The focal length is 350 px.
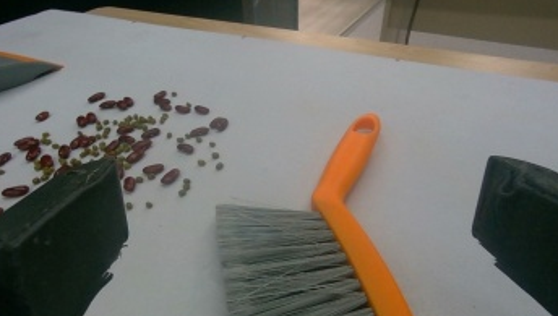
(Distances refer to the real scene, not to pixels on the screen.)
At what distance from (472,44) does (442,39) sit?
112 mm

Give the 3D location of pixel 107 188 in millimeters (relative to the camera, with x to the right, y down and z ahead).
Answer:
(-38, 7, 77)

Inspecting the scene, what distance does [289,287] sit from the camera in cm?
16.5

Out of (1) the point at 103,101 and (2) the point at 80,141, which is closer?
(2) the point at 80,141

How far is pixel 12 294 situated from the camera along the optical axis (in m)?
0.053

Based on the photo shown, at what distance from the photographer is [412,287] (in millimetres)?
179

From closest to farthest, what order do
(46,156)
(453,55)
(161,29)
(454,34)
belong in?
1. (46,156)
2. (453,55)
3. (161,29)
4. (454,34)

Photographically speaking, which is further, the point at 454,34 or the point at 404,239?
the point at 454,34

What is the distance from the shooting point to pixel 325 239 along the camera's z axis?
188mm

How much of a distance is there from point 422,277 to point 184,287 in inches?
4.93

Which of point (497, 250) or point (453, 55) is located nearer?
point (497, 250)

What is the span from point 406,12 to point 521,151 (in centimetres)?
133.5

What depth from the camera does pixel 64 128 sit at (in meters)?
0.312

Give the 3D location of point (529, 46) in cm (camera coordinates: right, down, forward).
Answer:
(87.9, -39.2, 125.8)

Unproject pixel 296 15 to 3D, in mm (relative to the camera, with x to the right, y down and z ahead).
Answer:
(101, -857, 2152)

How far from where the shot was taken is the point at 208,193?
0.785 ft

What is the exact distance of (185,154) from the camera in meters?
0.275

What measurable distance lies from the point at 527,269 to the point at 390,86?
30.3 cm

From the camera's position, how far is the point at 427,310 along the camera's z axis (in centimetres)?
16.9

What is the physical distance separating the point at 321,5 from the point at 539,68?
2.806m

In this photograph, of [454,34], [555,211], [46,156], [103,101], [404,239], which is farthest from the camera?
[454,34]

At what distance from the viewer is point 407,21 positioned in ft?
4.722

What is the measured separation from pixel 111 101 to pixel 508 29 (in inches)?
55.18
